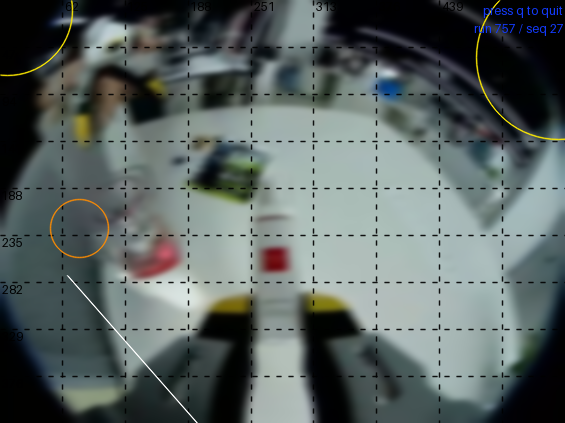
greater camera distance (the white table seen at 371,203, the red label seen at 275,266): The white table
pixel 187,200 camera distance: 262 millimeters
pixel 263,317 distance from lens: 90 millimeters
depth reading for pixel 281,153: 385 millimeters
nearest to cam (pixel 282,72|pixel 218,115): Pixel 218,115
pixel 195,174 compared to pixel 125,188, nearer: Pixel 125,188
